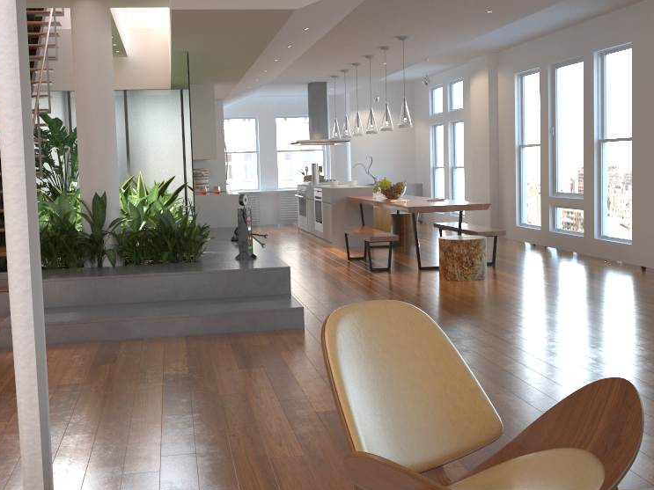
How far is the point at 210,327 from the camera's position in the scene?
5.48 metres

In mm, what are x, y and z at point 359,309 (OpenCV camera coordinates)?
(98, 196, 2394)

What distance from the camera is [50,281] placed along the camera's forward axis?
580cm

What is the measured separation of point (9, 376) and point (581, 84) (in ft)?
24.4

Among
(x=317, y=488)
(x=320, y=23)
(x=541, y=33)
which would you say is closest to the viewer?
(x=317, y=488)

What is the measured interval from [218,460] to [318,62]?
802 centimetres

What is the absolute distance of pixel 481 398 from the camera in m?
2.39

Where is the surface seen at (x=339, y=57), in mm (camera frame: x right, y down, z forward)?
(157, -2408, 9985)

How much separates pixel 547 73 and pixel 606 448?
867 centimetres

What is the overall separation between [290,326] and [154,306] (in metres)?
1.04

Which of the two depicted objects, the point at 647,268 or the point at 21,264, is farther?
the point at 647,268

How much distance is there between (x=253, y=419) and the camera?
3.62 meters

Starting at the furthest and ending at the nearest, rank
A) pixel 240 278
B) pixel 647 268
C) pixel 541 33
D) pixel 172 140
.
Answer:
pixel 172 140, pixel 541 33, pixel 647 268, pixel 240 278

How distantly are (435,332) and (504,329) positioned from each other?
122 inches

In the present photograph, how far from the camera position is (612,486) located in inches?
76.0

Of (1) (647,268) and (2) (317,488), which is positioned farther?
(1) (647,268)

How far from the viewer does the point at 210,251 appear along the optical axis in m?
7.44

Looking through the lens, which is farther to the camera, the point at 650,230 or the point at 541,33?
the point at 541,33

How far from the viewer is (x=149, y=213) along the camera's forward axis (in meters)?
7.58

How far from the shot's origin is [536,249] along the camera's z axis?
33.0 feet

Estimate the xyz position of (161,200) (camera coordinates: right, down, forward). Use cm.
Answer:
(-175, -47, 816)

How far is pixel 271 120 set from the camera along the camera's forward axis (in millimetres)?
15396

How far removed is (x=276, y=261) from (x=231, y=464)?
348 centimetres
